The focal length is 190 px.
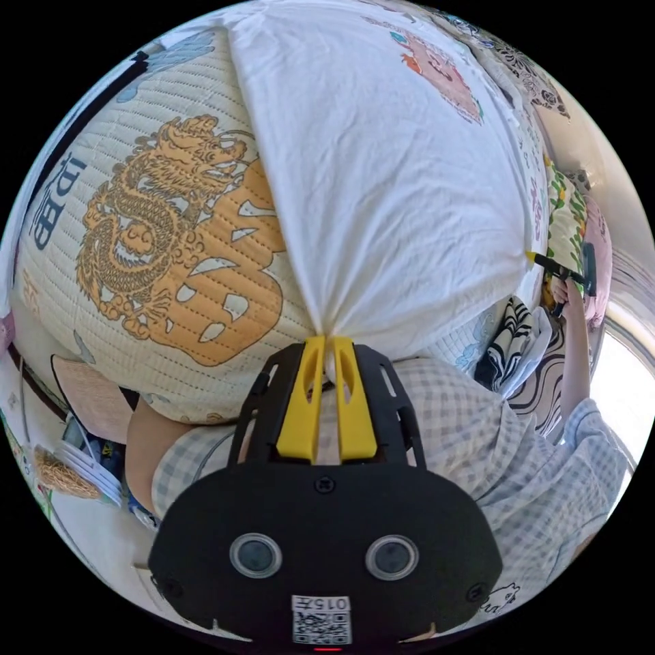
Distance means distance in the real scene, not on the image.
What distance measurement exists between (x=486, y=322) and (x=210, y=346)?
1.518ft

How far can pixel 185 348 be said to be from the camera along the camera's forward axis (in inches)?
4.82

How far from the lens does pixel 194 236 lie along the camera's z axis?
0.102 metres

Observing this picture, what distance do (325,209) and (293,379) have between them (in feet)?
0.408

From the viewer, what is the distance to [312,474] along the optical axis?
0.048m

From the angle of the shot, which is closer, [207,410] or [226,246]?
[226,246]

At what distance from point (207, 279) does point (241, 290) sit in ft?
0.088

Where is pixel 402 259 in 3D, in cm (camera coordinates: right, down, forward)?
(7.0, -7.2, 17.1)

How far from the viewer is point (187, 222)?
96 mm

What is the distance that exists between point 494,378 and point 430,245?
432 mm

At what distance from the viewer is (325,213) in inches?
5.11

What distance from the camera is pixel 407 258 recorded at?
17.4 cm

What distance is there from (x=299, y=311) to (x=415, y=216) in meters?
0.148

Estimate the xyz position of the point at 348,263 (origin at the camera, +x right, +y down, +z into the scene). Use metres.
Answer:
(0.014, -0.058, 0.151)

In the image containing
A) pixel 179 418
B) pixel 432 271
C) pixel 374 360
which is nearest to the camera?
pixel 374 360

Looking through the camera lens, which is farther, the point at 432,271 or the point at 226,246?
the point at 432,271

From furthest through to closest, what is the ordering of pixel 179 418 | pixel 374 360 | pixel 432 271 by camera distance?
pixel 432 271, pixel 179 418, pixel 374 360

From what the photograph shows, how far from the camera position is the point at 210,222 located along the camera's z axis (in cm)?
10.2

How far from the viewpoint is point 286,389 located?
0.269 ft

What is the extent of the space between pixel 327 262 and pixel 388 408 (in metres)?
0.116

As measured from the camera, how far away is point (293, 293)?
5.73 inches

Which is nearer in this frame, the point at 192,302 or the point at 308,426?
the point at 308,426

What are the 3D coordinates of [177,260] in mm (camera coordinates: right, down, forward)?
(-109, -52, 103)
